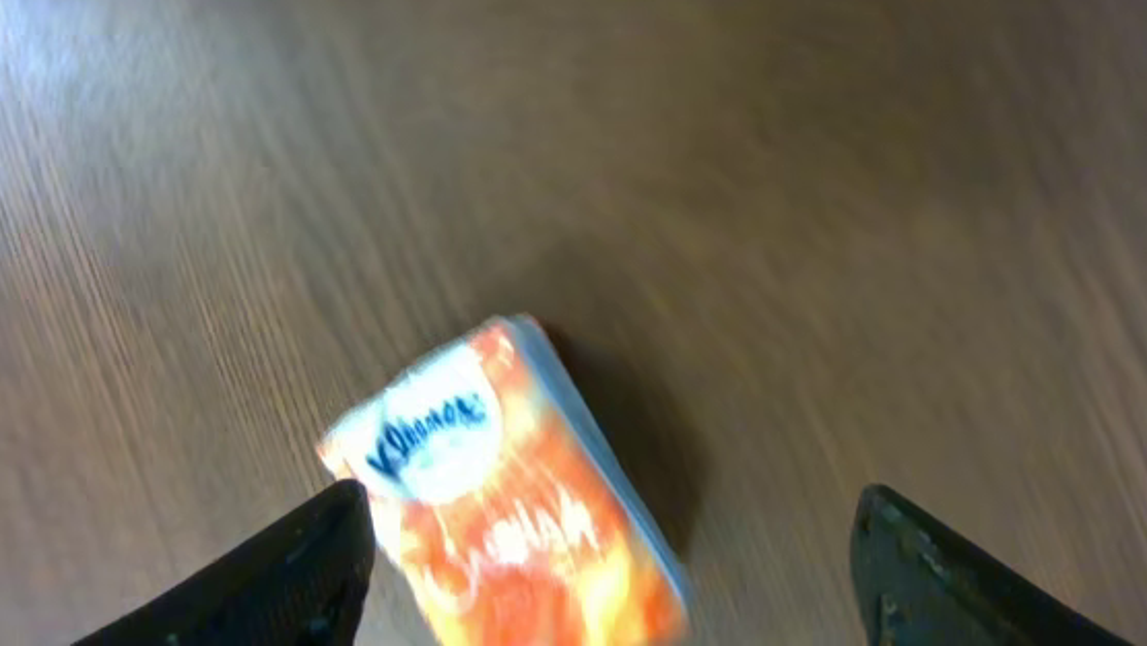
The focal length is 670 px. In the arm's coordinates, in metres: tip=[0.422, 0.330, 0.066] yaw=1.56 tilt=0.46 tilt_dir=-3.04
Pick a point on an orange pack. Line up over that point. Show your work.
Orange pack: at (520, 539)
Spot straight below the gripper: (624, 421)
Error right in the image ≈ -0.020 m
Error up in the image ≈ -0.019 m
Image right, in the arm's axes = (cos(yaw), sin(yaw)) = (cos(1.56), sin(1.56)) = (0.011, 1.000)
Image up, in the arm's axes = (-sin(yaw), cos(yaw)) = (-1.000, 0.011)
Move = error right × image right + error up × image up = -0.020 × (0.011, 1.000) + (-0.019) × (-1.000, 0.011) = (0.019, -0.020) m
Goal = tip + move = (0.422, 0.330) + (0.019, -0.020) = (0.441, 0.310) m
Distance to move = √(0.019² + (-0.020)²) = 0.028 m
Lined up to begin with (within 0.02 m)? 0.028 ≥ 0.02, so no
